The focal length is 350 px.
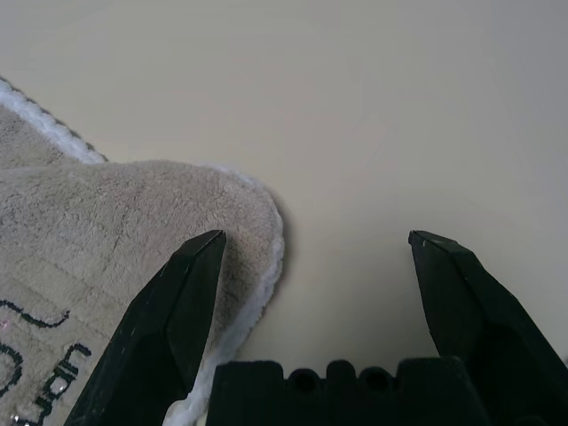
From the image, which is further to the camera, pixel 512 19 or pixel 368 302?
pixel 512 19

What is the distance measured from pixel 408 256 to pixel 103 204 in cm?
13.3

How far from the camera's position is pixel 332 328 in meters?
0.14

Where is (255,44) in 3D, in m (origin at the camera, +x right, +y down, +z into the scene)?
(-0.013, -0.090, 0.186)

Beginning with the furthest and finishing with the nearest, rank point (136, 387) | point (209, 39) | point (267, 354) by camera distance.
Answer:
point (209, 39), point (267, 354), point (136, 387)

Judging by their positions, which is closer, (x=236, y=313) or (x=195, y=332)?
(x=195, y=332)

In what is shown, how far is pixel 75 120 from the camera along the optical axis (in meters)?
0.16

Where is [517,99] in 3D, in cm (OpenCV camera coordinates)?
(12.8, -6.1, 18.6)

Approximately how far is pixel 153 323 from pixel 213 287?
0.119 feet

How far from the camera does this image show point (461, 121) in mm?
179

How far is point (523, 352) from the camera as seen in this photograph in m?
0.07

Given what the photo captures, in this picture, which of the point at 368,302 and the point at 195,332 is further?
the point at 368,302

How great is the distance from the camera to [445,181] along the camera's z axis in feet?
0.54

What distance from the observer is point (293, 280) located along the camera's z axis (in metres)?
0.14

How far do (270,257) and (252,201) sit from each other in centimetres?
2.6

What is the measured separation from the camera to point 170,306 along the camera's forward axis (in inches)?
3.22

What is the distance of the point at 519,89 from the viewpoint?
0.19m

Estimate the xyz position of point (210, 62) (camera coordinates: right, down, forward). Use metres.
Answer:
(-0.035, -0.078, 0.179)

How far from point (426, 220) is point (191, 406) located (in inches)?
4.83

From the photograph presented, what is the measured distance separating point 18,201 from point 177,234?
6.8 cm

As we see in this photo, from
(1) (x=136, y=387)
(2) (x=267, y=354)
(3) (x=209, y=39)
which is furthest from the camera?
(3) (x=209, y=39)

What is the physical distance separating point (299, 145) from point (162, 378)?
0.12 m

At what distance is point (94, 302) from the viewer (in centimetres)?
13.5
